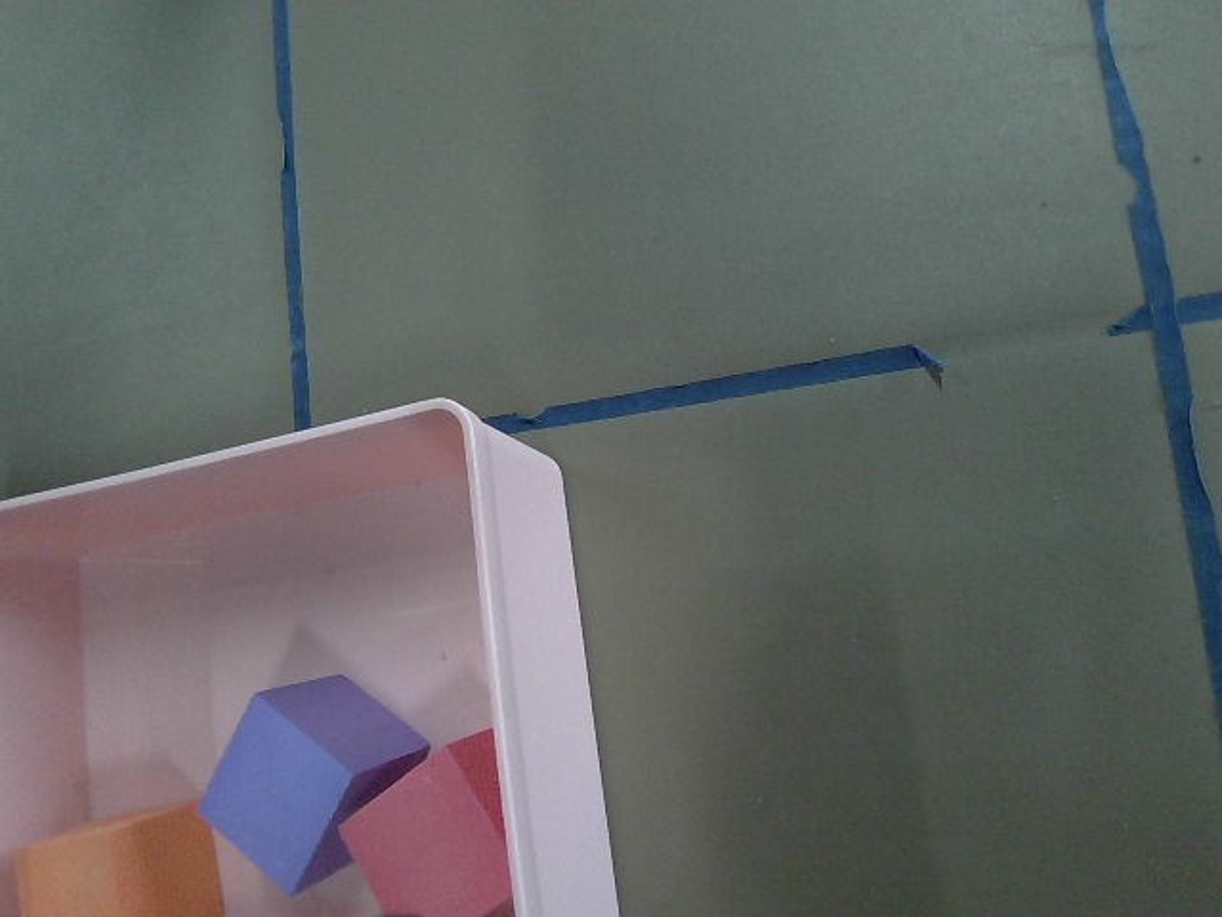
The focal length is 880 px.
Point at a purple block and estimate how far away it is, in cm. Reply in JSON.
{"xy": [316, 749], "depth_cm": 36.9}
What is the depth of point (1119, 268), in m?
0.343
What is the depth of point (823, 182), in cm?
38.6
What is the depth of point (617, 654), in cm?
39.4
